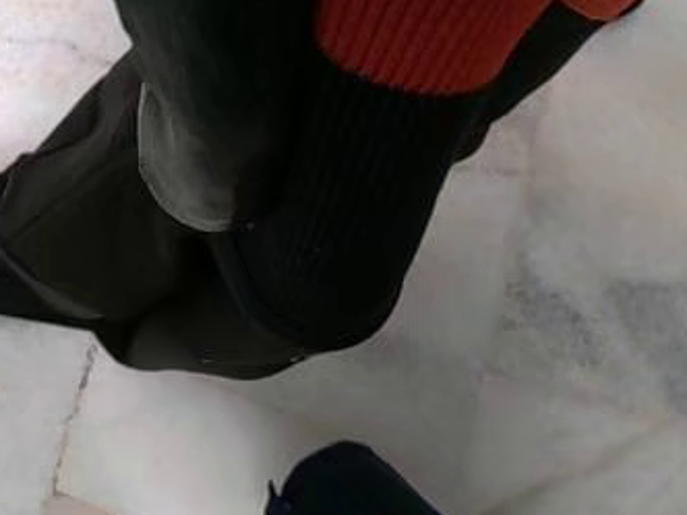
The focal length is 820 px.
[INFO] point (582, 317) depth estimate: 621 mm
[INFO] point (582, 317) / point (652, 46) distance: 212 mm
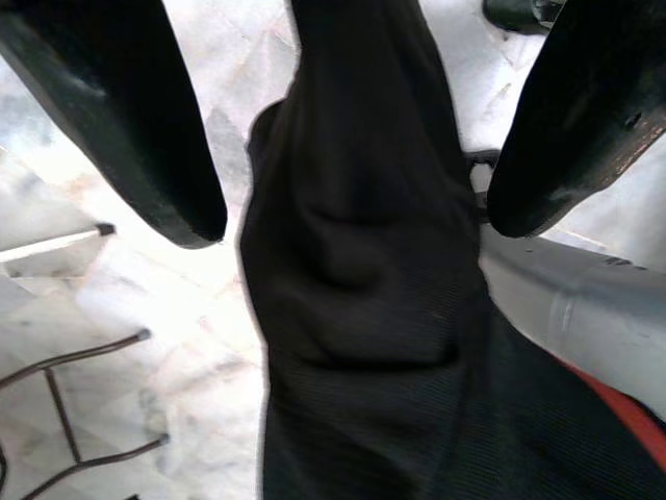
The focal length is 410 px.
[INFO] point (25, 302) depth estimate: 1035 mm
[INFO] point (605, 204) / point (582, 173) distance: 905 mm
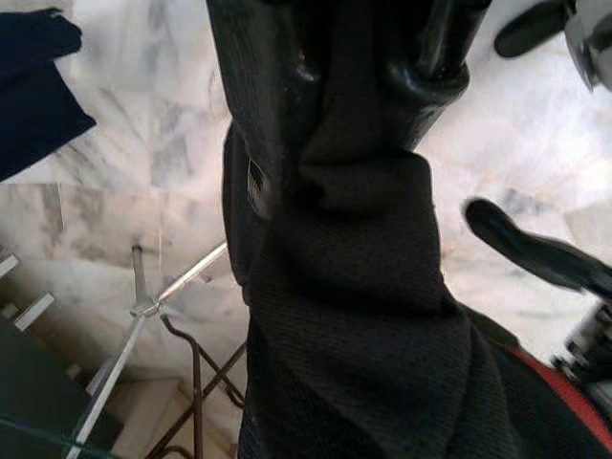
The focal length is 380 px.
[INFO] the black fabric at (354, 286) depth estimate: 58 mm
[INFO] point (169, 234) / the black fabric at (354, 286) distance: 1164 mm
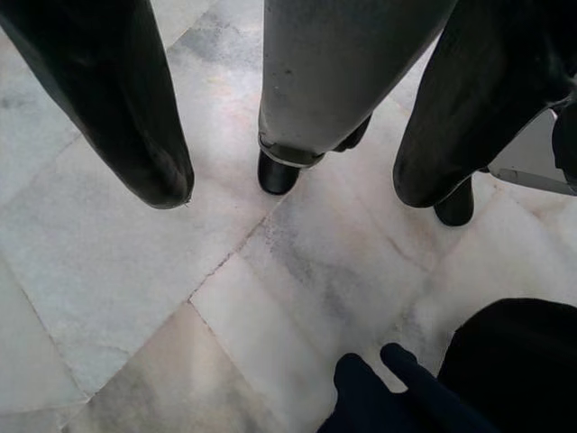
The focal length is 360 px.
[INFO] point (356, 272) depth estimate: 598 mm
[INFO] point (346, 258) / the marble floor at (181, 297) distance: 275 mm
